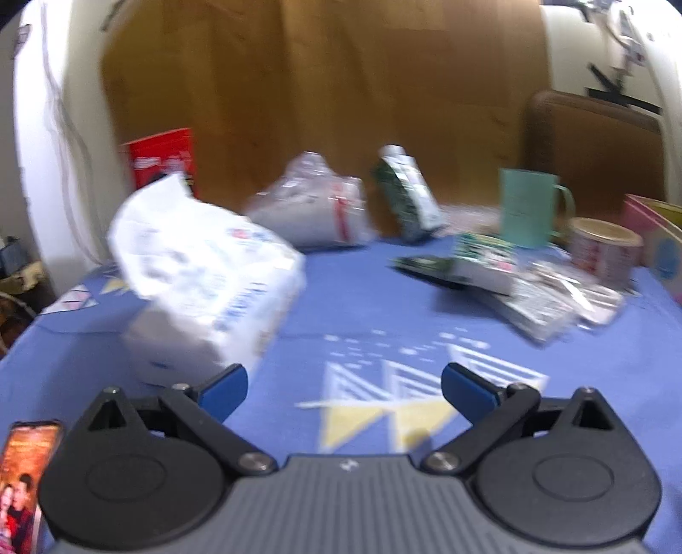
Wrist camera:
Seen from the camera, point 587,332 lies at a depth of 19.5 centimeters.
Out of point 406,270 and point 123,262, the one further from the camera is point 406,270.
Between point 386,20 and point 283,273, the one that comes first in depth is point 283,273.
